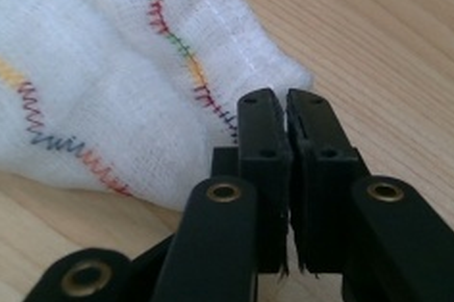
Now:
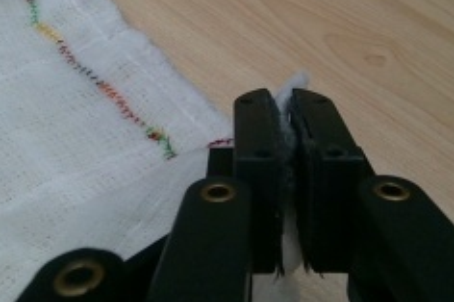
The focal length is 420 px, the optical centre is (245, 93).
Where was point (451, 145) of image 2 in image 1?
out of view
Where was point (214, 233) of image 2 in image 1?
on the gripper
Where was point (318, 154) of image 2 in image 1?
on the gripper
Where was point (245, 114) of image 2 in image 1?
on the gripper
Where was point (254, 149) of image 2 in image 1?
on the gripper
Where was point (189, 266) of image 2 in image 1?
on the gripper
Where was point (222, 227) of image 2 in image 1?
on the gripper
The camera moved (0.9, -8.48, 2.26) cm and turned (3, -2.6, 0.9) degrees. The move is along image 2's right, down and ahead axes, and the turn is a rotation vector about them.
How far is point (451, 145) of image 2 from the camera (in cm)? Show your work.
Match in image 1: out of view, so can't triangulate
Depth by eye ~ 16.4 cm
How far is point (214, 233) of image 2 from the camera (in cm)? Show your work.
Match in image 1: it moves with the camera, so can't triangulate
Depth by eye ~ 6.0 cm
